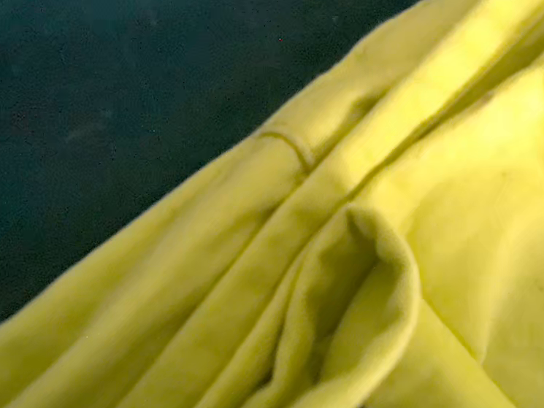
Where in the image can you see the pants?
[483, 231]

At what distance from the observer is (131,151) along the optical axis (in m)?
0.099

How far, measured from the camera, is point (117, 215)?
101 mm

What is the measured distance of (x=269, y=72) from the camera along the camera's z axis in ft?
0.349

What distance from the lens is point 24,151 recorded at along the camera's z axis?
0.091m

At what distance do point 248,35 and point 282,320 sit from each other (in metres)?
0.056

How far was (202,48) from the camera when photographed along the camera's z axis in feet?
0.325

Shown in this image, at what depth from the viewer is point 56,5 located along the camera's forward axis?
8.7 cm

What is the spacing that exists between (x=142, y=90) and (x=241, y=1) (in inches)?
1.03

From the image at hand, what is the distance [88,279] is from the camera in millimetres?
94

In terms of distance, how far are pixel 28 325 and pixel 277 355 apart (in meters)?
0.044

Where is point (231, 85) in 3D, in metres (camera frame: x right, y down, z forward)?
(-0.008, -0.024, 0.104)

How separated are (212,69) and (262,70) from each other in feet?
0.036

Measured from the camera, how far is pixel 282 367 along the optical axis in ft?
0.334

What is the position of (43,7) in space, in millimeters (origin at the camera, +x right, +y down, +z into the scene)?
(-37, -31, 86)
